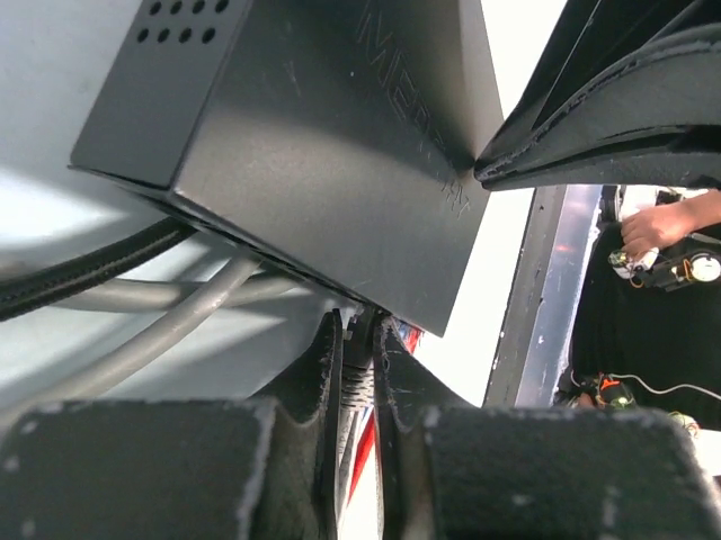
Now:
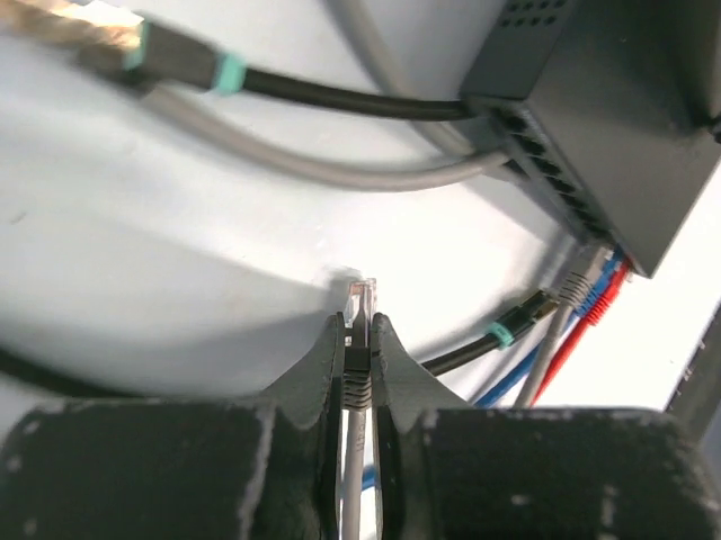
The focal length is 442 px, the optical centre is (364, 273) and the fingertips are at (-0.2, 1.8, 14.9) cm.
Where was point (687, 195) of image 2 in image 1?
[465, 242]
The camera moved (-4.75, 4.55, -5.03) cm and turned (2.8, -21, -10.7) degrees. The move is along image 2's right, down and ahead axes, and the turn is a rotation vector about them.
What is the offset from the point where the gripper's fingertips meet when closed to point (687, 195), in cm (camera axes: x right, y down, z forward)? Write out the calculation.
Match in image 1: (465, 242)
Lens distortion: small
With the camera's turn undone = (465, 242) rotated by (-2.8, 21, 10.7) degrees = (662, 300)
Parallax in y = 300 - 195 = 105 px
Pixels from centre = 300 - 273 = 27 px
Depth = (focal length × move down - pixels from centre × move ahead) / parallax = (442 × 4.55 - 27 × (-5.03)) / 105 = (2011.1 - (-135.81)) / 105 = 2146.91 / 105 = 20.4 cm
Right of the camera ≈ 15.1 cm
Down from the camera ≈ -3.7 cm
Offset = (right, down, depth) - fingertips = (15.1, -3.7, 20.4) - (-0.2, 1.8, 14.9) = (15.3, -5.5, 5.5) cm
Between the fingers? no
